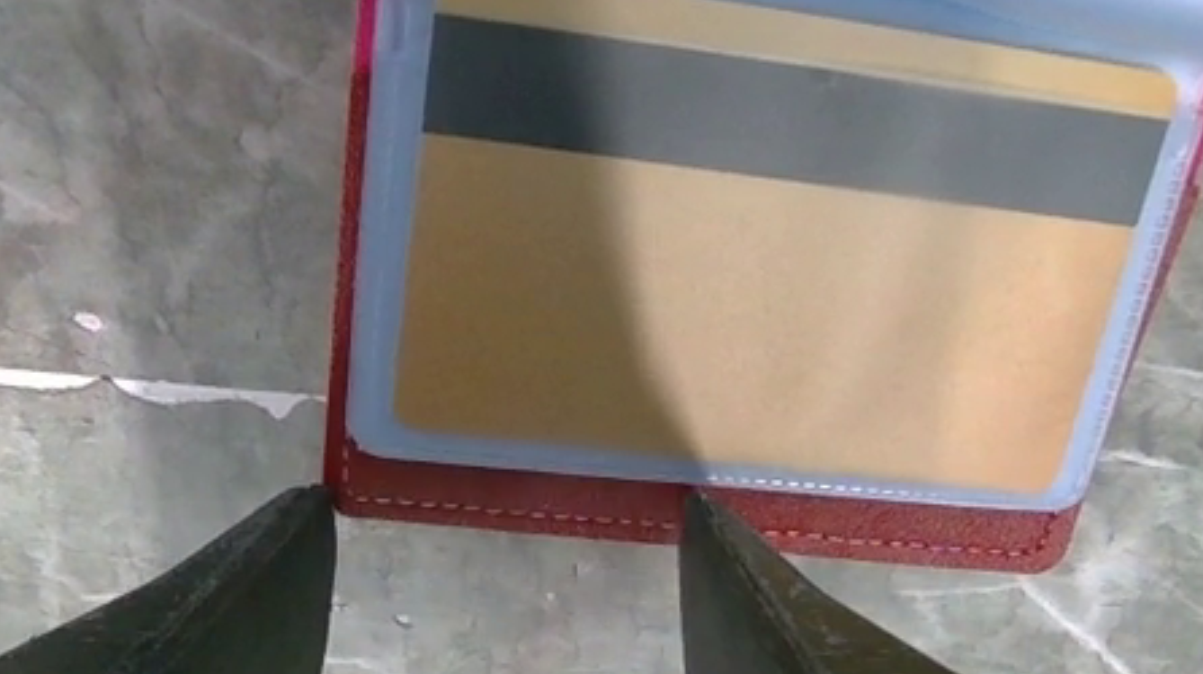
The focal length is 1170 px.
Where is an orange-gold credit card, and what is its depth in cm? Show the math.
Location: (772, 246)
Edge pixels: (416, 193), (1123, 276)
Span in the image = sqrt((1123 - 416)^2 + (276 - 193)^2) = 712 px
Actual span: about 8.5 cm
Depth = focal length * actual span / span in the image = 1170 * 8.5 / 712 = 14.0 cm
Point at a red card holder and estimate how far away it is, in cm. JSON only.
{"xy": [384, 489], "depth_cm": 15.0}
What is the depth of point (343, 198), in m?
0.14
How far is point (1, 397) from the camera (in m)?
0.15
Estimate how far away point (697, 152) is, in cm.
13.1
